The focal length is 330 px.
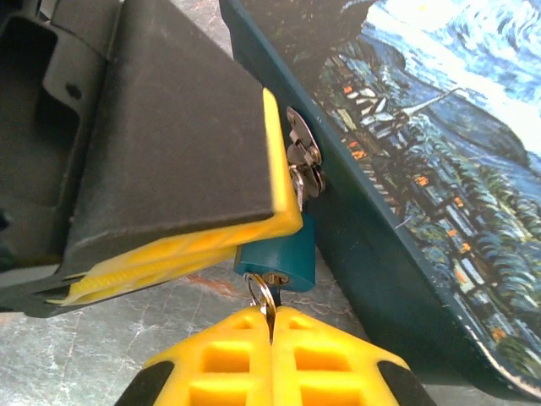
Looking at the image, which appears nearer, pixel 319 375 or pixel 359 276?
pixel 319 375

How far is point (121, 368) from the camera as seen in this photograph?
0.132 m

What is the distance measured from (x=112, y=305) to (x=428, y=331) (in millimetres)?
125

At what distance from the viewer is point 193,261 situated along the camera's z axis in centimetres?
8.6

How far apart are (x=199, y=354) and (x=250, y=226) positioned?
0.029 meters

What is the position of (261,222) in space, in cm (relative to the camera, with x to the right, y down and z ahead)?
(-0.2, 0.5, 6.6)

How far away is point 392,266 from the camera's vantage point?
90 millimetres

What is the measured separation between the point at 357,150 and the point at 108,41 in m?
0.064

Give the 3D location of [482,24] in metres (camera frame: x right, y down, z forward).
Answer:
(0.073, -0.062, 0.115)

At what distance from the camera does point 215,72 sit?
0.070 m

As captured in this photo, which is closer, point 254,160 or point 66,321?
point 254,160

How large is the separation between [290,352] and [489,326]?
4.3cm

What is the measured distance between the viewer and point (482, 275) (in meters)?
0.075

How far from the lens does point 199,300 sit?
0.144m

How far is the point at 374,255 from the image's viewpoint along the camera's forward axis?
99mm

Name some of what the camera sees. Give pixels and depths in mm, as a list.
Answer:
- padlock (278, 254): 93 mm
- starry-print box (440, 168): 88 mm
- key (263, 292): 93 mm

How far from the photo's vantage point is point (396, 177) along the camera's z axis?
87 mm

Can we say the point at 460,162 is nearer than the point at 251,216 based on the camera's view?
No
